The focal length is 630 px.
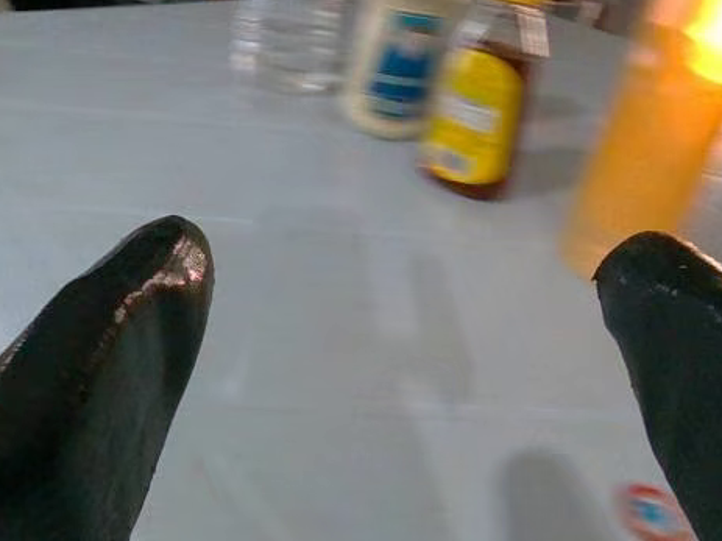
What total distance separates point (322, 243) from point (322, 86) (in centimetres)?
20.1

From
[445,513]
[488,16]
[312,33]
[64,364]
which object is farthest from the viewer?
[312,33]

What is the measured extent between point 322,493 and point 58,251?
0.16 metres

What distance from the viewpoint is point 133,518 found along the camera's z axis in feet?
0.26

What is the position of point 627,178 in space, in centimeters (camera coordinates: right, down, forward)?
(12.7, -4.4, 30.1)

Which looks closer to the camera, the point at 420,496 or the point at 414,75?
the point at 420,496

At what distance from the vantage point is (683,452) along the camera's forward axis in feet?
0.27

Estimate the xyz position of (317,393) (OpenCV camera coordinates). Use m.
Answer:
(-0.016, 0.043, 0.226)

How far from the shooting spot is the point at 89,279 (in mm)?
77

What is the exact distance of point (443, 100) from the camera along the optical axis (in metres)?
0.35

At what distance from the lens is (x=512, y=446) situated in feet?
0.72

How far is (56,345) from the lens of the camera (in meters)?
0.07

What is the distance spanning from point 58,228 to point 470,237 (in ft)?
0.65

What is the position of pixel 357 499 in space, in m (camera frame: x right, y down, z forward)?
(-0.001, 0.068, 0.195)

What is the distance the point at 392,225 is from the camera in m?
0.32

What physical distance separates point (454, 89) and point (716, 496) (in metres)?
0.29

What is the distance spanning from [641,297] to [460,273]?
20.9 centimetres

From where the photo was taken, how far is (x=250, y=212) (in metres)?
0.32

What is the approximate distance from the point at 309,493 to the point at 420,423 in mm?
47

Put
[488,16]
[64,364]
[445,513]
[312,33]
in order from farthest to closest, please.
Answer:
[312,33], [488,16], [445,513], [64,364]

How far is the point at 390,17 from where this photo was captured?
0.38 meters

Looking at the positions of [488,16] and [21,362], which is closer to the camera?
[21,362]

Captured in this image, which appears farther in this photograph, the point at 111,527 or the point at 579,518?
the point at 579,518
